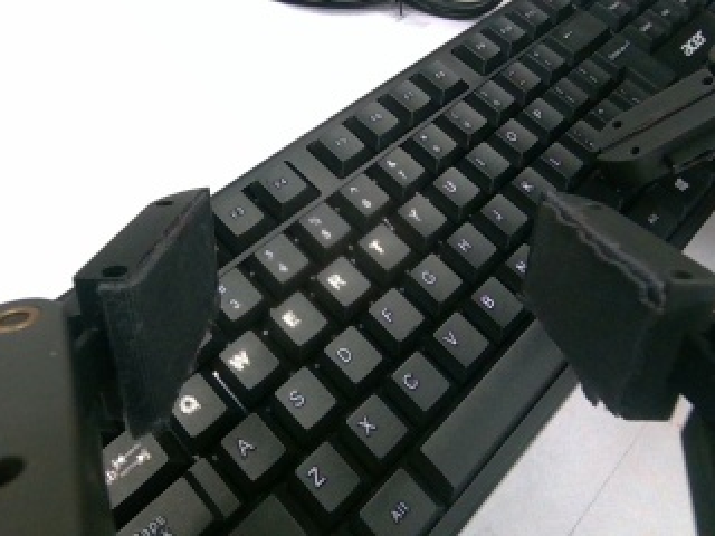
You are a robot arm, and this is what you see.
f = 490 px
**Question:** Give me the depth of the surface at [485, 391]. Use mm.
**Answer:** I'd say 146 mm.

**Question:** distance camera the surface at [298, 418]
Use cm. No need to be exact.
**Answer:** Its depth is about 13 cm.

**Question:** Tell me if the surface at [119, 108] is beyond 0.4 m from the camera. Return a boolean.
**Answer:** False

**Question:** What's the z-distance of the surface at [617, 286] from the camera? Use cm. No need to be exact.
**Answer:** Around 8 cm.

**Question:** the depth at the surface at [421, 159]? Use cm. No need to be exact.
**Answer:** Approximately 18 cm.

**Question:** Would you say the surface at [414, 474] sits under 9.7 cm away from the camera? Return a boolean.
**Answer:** False

